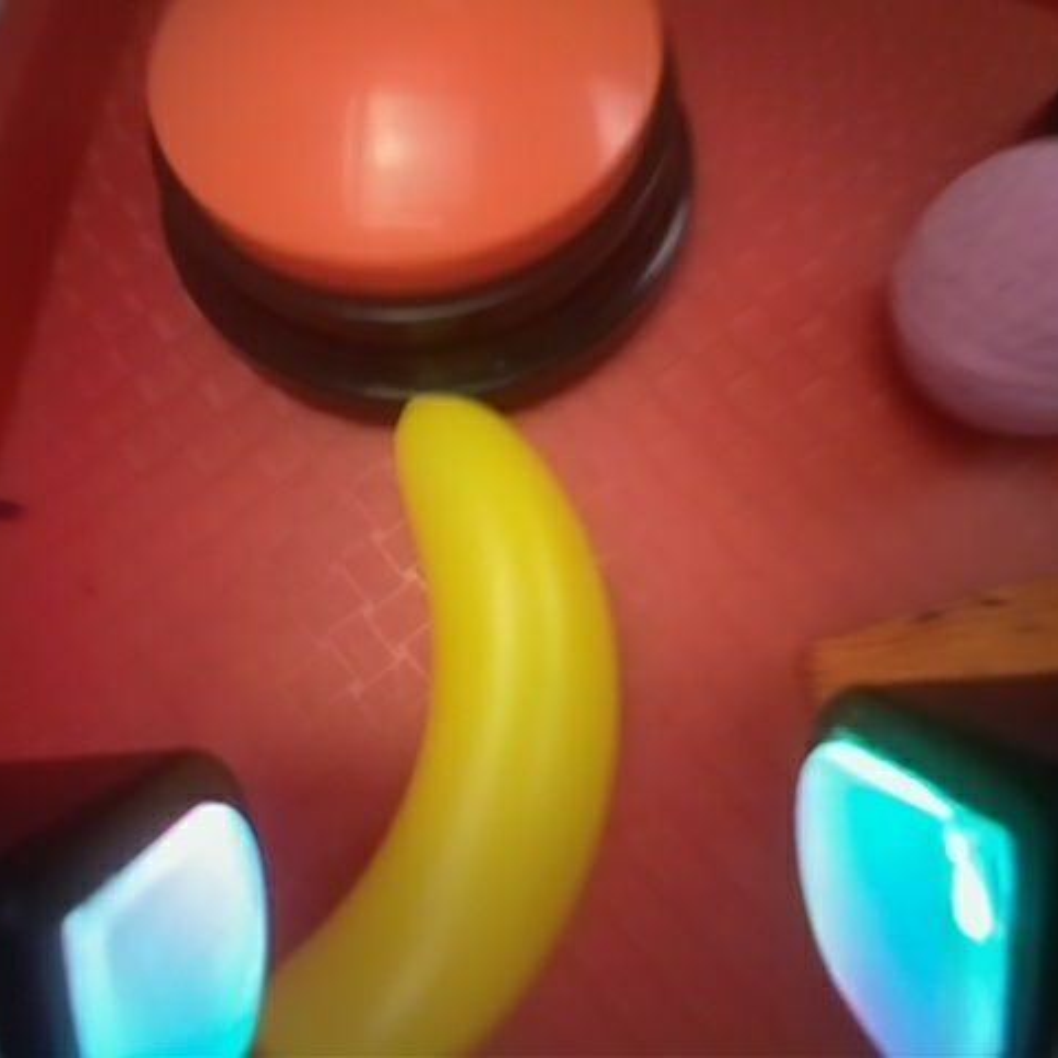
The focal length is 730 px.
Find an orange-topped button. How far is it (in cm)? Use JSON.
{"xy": [382, 148], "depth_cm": 8.8}
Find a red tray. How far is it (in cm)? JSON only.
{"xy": [131, 549], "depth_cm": 11.6}
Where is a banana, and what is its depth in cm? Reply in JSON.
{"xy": [415, 968], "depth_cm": 8.2}
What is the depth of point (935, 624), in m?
0.100
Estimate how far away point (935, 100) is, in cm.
13.2
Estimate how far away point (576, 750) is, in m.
0.089
